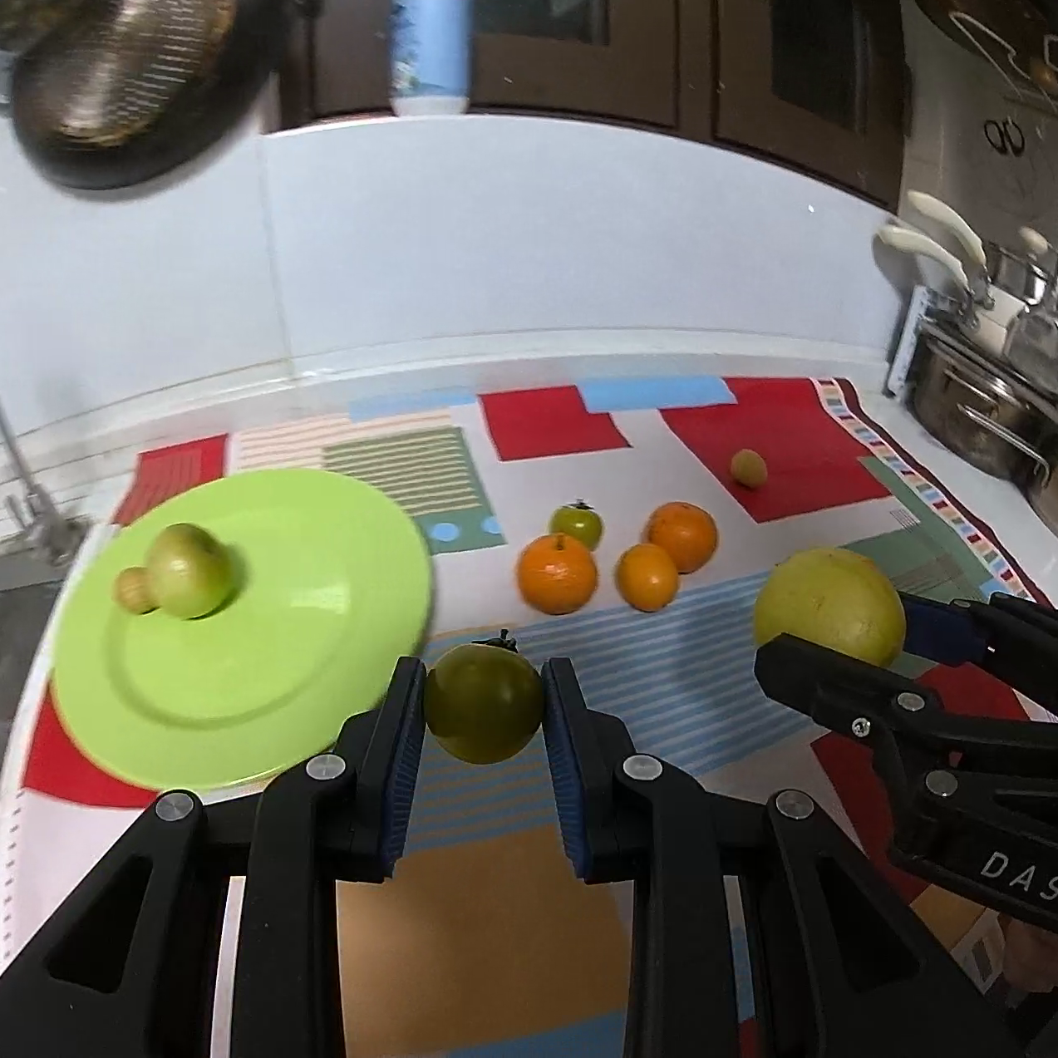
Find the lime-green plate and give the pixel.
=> (289,643)
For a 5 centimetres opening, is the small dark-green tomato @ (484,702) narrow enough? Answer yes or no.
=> yes
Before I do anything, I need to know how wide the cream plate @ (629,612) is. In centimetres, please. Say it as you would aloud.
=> not found
